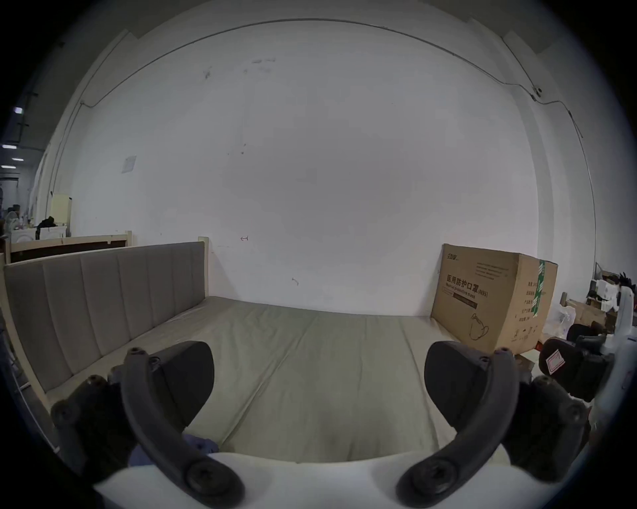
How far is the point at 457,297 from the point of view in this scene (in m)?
0.870

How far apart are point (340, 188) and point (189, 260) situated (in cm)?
94.2

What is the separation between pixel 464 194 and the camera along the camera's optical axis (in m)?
1.010

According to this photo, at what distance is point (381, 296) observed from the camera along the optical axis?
1104mm

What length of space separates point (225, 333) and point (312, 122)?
4.099 feet

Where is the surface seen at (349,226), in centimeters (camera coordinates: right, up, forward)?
(17.7, 16.6, 106.3)

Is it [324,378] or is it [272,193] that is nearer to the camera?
[324,378]

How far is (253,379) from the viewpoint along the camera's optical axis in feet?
1.539

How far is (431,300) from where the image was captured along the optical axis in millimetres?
1106

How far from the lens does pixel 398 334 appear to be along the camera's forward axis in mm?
849

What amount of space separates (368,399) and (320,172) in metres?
1.087

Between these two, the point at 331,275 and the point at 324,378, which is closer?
the point at 324,378

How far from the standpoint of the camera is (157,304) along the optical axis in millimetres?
619

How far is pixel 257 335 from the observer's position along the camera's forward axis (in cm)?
73.0

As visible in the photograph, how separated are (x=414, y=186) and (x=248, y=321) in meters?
1.209

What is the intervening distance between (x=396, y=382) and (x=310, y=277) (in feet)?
2.407

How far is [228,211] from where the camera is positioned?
1.060m

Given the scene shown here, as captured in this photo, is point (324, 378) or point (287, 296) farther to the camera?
point (287, 296)

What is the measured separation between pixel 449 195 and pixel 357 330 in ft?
3.393

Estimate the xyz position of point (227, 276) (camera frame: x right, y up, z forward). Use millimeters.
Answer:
(-580, -134, 1101)

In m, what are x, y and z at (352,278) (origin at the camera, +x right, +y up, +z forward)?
(0.196, -0.135, 1.094)
